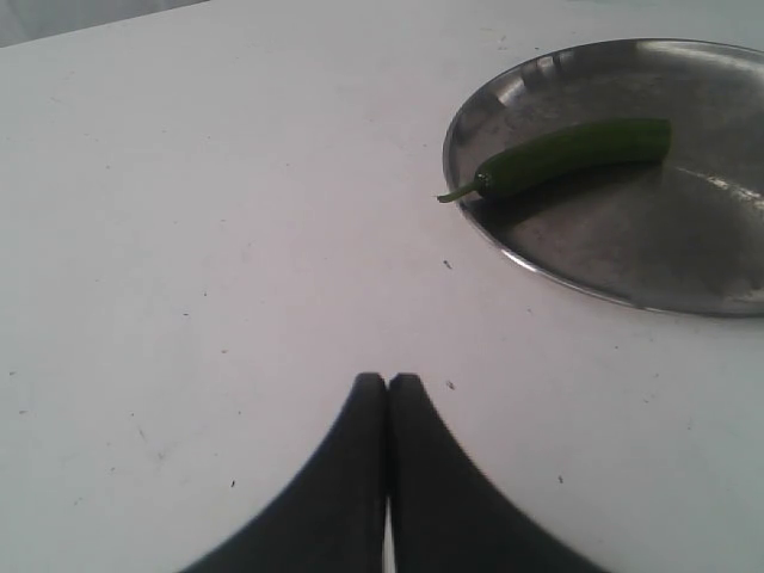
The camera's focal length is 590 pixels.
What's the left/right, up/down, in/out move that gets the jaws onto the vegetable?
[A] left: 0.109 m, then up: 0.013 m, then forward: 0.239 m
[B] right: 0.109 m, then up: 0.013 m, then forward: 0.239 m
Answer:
B
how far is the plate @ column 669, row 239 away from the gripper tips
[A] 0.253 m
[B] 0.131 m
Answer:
A
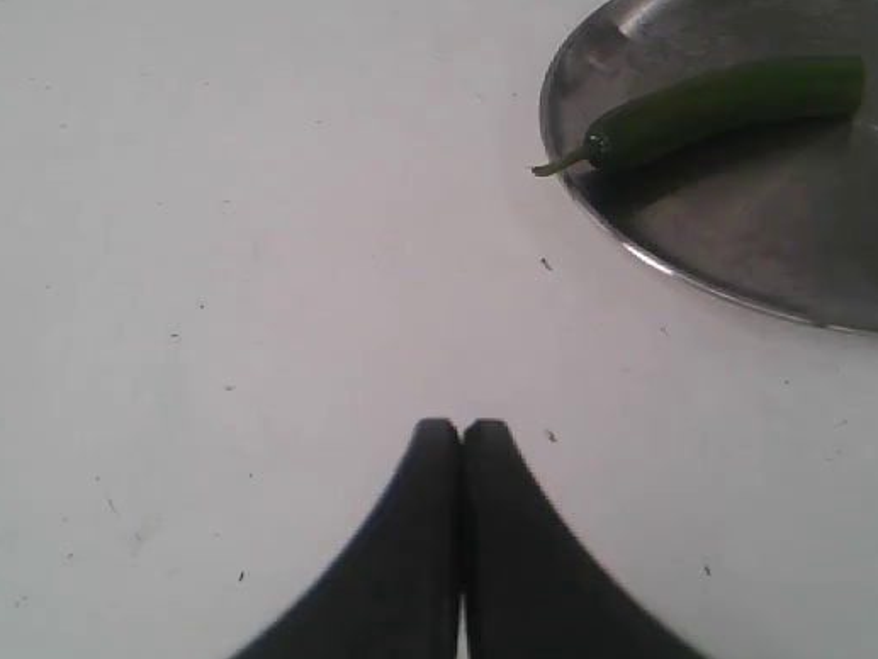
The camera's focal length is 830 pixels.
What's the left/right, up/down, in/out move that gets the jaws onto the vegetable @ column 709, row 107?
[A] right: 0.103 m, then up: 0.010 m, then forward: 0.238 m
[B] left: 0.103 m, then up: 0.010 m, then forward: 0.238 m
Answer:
A
